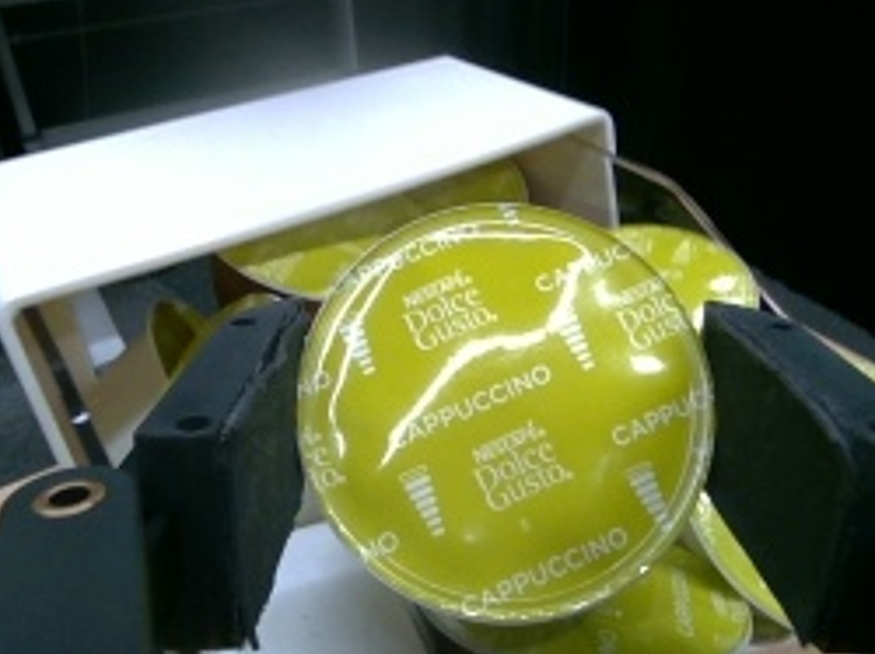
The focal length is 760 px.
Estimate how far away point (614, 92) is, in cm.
137.3
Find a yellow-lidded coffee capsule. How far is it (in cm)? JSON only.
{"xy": [502, 421], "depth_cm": 8.7}
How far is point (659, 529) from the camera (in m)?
0.085
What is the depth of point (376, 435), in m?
0.088
